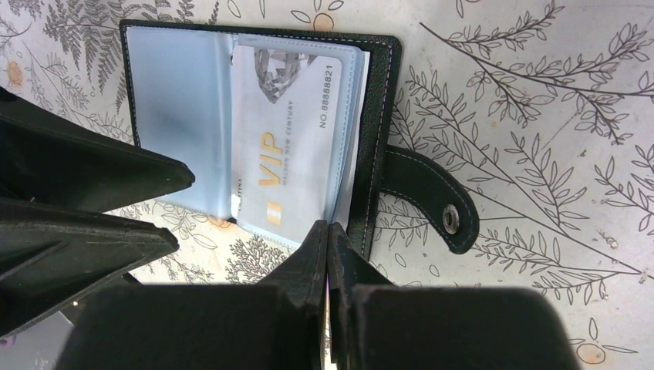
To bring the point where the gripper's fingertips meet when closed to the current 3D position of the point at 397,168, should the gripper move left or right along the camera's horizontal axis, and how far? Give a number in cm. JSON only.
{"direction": "right", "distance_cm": 2.9}

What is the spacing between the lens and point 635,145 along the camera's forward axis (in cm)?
10.5

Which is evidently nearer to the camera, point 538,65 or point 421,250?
point 538,65

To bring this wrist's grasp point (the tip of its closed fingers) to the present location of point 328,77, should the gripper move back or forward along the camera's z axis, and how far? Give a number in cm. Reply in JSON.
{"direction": "back", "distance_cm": 1.8}

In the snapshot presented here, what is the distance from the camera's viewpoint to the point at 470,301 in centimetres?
3.3

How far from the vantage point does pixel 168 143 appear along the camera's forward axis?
19.0cm

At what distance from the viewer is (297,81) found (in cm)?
13.8

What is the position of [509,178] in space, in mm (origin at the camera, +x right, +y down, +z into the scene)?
(67, -4, 124)

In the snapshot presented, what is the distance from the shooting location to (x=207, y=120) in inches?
6.78

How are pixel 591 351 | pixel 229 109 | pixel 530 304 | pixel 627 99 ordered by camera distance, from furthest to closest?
pixel 229 109, pixel 591 351, pixel 627 99, pixel 530 304

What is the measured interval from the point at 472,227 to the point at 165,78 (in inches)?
6.74

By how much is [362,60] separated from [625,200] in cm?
10.2

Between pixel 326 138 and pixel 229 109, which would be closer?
pixel 326 138

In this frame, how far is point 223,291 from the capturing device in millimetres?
34

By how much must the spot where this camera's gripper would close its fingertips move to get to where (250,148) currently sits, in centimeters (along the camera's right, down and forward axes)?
(-3.7, -3.8, 1.0)

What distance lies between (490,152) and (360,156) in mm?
50

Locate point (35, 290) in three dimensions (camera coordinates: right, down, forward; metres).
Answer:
(-0.117, 0.040, 0.131)

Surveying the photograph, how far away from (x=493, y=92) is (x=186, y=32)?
146mm

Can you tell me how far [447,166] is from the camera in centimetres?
13.3

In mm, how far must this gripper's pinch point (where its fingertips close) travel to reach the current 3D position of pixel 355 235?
14

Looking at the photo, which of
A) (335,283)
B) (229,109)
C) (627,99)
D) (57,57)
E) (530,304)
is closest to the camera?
(530,304)

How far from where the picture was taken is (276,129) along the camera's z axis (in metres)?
0.149

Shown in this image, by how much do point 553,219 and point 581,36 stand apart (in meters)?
0.062

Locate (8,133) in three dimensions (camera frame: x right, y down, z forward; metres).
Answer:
(-0.129, -0.022, 0.133)

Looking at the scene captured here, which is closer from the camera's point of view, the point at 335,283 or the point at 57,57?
the point at 335,283

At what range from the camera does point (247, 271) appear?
20.3 centimetres

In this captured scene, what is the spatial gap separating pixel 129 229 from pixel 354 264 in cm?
8.5
